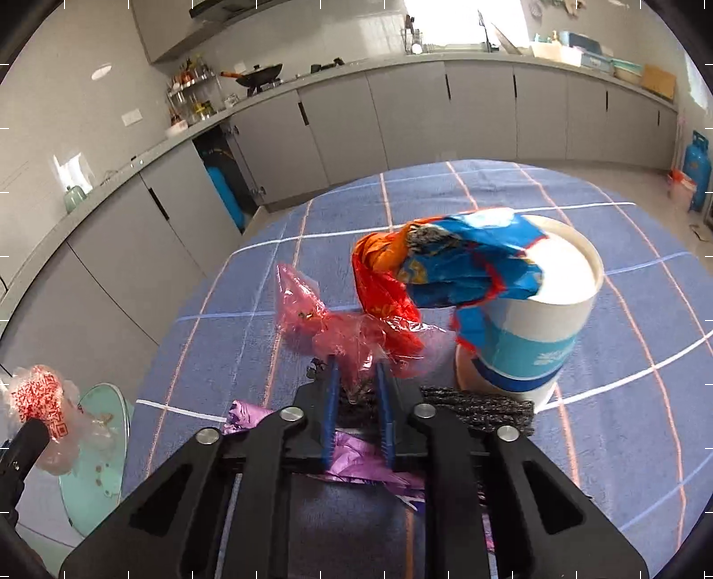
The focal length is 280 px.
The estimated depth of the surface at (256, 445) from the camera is 62 mm.
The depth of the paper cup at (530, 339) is 79 mm.
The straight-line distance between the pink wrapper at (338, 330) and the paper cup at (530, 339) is 89 mm.
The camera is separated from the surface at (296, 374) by 173 mm.
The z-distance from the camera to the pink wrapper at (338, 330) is 137 mm.
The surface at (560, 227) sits 89 mm from the camera.
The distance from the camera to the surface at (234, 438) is 68 mm.
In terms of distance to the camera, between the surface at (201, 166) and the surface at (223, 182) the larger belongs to the surface at (223, 182).
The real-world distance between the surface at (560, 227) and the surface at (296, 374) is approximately 170 mm.
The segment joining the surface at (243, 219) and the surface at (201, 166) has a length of 528 mm.
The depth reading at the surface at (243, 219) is 1552 mm.
